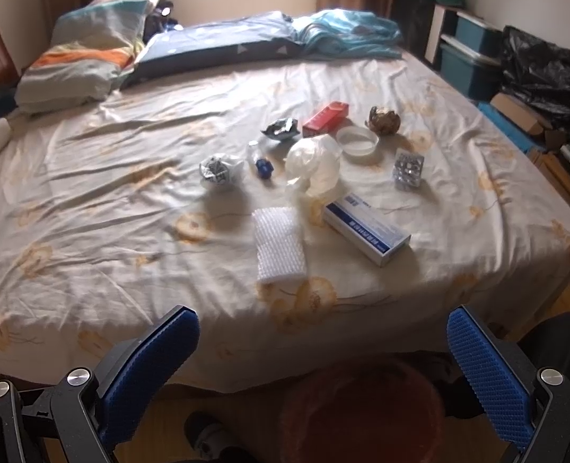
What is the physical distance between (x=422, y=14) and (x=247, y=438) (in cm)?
236.6

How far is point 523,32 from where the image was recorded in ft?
3.580

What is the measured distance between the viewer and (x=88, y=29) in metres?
1.116

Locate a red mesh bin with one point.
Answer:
(363, 430)

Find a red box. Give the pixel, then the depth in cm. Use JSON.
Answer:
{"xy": [326, 118], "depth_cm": 69.4}

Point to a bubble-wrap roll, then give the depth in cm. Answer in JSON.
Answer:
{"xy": [279, 245], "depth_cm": 47.4}

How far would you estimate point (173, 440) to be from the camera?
749mm

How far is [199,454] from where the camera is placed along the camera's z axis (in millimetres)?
700

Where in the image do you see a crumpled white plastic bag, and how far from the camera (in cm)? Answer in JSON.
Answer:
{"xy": [314, 165], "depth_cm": 50.9}

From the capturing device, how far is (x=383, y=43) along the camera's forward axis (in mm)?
1116

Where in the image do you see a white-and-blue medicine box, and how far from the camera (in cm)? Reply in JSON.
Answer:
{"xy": [367, 227], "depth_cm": 48.1}

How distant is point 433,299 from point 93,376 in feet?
1.543

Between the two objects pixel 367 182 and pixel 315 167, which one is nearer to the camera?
pixel 315 167

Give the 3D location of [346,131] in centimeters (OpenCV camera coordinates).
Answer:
(13.4, -22.2, 69.4)

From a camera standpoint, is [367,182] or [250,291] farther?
[367,182]

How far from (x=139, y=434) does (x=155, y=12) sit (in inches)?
75.98

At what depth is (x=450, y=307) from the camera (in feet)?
1.508

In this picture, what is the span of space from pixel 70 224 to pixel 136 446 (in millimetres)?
658

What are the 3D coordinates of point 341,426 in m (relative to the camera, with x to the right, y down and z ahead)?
(0.103, 0.383, 0.553)

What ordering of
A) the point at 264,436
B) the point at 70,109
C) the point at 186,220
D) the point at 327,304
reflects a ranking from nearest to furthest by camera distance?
the point at 327,304, the point at 186,220, the point at 264,436, the point at 70,109

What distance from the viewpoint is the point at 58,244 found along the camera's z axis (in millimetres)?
524

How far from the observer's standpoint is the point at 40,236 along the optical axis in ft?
1.775
